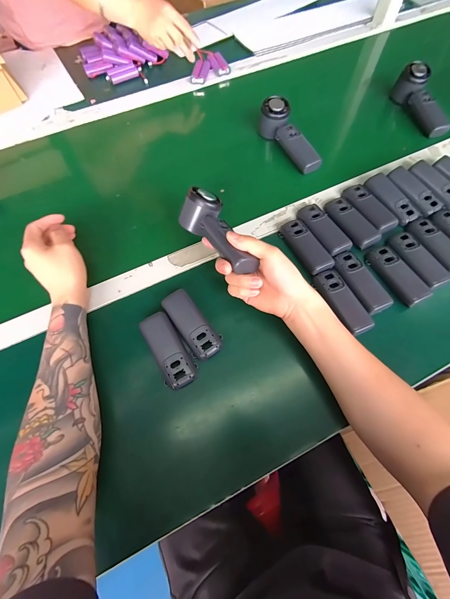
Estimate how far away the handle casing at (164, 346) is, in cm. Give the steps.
Edges: (150, 315), (185, 385)
Actual size ≈ 10.7 cm
Size in pixels = √((185 - 150)² + (385 - 315)²) = 78 px
Focal length ≈ 270 px
Depth = focal length · actual size / size in pixels = 270 · 10.7 / 78 = 37.0 cm
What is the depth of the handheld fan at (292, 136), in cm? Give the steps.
Edges: (264, 99), (307, 174)
Actual size ≈ 16.4 cm
Size in pixels = √((307 - 264)² + (174 - 99)²) = 86 px
Depth = focal length · actual size / size in pixels = 270 · 16.4 / 86 = 51.5 cm
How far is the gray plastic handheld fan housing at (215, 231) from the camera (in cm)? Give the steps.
Edges: (185, 199), (259, 263)
Actual size ≈ 13.8 cm
Size in pixels = √((259 - 185)² + (263 - 199)²) = 98 px
Depth = focal length · actual size / size in pixels = 270 · 13.8 / 98 = 38.0 cm
